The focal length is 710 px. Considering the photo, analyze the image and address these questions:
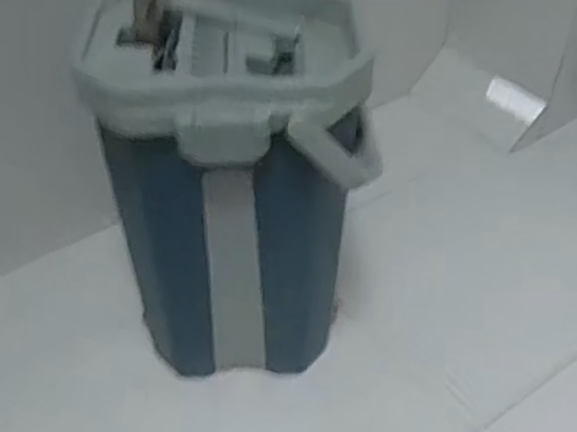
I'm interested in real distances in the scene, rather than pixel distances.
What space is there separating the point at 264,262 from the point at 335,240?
9.3cm

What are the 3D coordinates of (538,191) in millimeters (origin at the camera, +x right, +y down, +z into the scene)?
(488, -48, 1392)

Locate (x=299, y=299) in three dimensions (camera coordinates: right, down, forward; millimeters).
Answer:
(13, 100, 841)

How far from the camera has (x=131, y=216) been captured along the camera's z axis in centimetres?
74.8

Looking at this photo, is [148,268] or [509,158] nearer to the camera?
[148,268]

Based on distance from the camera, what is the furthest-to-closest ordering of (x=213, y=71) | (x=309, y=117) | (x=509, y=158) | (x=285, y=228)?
(x=509, y=158) > (x=285, y=228) > (x=213, y=71) > (x=309, y=117)

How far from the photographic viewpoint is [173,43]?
69.6cm

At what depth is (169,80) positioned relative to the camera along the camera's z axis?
23.48 inches

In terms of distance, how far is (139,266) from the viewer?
80.7 centimetres

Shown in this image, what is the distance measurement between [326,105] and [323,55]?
127mm

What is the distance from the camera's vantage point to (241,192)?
2.284 ft

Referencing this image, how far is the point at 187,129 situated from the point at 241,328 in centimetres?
31.3

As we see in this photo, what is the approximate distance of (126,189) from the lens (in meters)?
0.724

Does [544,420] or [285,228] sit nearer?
[285,228]

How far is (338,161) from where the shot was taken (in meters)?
0.650

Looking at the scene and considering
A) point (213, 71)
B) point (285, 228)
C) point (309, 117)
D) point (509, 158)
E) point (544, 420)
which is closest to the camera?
point (309, 117)

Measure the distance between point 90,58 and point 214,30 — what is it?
14.9 centimetres

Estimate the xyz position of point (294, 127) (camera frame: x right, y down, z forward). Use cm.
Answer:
(0.5, -7.6, 61.2)

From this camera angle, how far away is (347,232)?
1.301 metres

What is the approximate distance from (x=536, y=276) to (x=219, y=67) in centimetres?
92.2

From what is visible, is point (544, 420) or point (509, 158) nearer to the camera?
point (544, 420)

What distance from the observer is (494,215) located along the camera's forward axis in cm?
139.9

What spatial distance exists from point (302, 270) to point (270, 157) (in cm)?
17.9
